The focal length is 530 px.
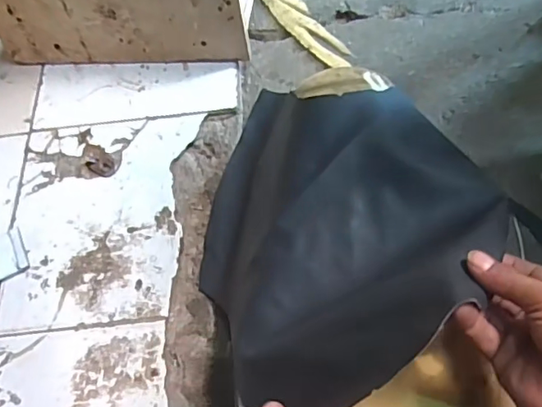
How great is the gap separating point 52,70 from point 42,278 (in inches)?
13.22

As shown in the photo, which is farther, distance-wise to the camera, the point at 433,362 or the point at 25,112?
the point at 25,112

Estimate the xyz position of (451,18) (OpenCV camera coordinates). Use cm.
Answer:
(27.1, -27.7, 79.0)

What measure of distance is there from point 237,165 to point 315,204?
21.5cm

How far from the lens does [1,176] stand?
2.444 feet

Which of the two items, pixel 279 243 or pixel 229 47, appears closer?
pixel 279 243

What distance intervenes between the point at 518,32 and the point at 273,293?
21.72 inches

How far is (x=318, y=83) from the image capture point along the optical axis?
602 mm

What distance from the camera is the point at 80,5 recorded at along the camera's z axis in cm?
74.8

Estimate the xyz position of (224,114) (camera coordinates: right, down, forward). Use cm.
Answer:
(-6.4, -12.4, 76.1)

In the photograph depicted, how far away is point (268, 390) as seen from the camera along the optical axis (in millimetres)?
461

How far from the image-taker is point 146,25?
762 mm

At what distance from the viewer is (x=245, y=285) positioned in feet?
1.745

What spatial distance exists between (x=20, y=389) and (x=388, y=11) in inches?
27.66

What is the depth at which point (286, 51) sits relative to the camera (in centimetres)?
80.4

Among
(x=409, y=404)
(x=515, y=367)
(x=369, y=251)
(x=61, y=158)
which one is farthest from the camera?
(x=61, y=158)

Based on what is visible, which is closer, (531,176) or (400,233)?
(400,233)

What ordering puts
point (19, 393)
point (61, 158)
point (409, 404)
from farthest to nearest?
point (61, 158) > point (19, 393) > point (409, 404)

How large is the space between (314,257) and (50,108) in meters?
0.491

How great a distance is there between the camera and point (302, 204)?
524 millimetres

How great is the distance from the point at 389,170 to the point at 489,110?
0.266 m

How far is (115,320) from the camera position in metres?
0.619

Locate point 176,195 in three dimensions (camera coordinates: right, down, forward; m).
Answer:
(-0.121, -0.010, 0.698)
